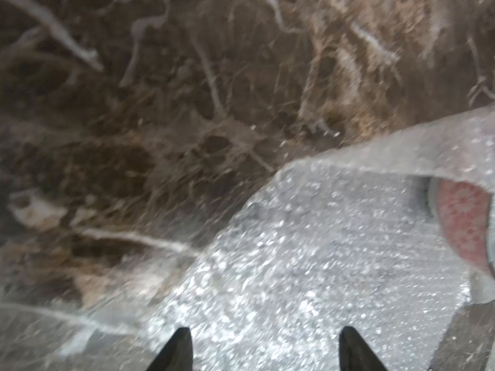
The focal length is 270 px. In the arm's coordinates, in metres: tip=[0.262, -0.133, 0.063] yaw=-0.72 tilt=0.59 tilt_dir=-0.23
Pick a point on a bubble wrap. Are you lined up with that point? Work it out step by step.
Bubble wrap: at (332, 254)
Where the gripper would land: (212, 276)
Offset right in the picture ≈ 0.085 m
Offset up in the picture ≈ -0.008 m, after correcting for the viewing angle (in raw pixels, the point is above the landing spot)
Picture right, in the arm's axes = (cos(yaw), sin(yaw)) = (cos(-0.72), sin(-0.72)) = (0.752, -0.659)
Picture up, in the arm's axes = (-sin(yaw), cos(yaw)) = (0.659, 0.752)
Move = offset right × picture right + offset up × picture up = 0.085 × (0.752, -0.659) + (-0.008) × (0.659, 0.752) = (0.059, -0.062) m
Goal = tip + move = (0.262, -0.133) + (0.059, -0.062) = (0.321, -0.195) m
Length of the move = √(0.059² + (-0.062)²) = 0.086 m
Lined up (within 0.02 m)? 0.086 ≥ 0.02, so no
